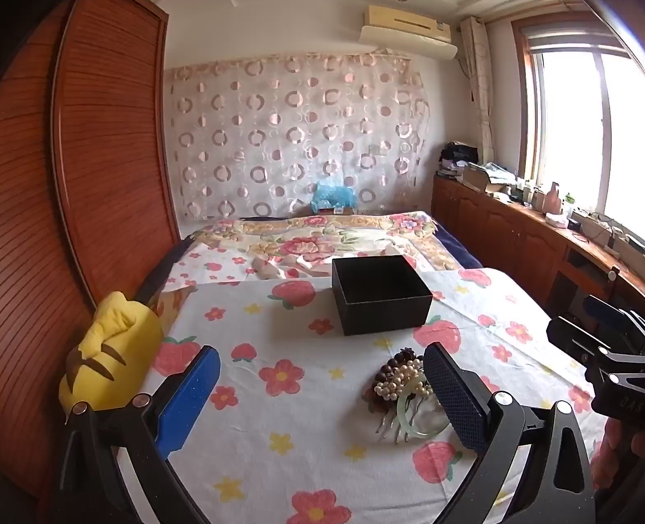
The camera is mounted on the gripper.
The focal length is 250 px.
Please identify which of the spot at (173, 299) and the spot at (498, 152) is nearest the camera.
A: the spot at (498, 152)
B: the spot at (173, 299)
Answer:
B: the spot at (173, 299)
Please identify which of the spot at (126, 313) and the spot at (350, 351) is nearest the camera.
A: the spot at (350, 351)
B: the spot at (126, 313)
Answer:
A: the spot at (350, 351)
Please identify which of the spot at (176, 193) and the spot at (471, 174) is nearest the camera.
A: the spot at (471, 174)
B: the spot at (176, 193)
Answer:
A: the spot at (471, 174)
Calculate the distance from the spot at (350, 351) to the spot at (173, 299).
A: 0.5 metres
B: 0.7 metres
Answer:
A: 0.5 metres
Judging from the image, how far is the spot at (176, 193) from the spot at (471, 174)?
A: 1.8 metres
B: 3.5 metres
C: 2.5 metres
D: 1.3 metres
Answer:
C: 2.5 metres
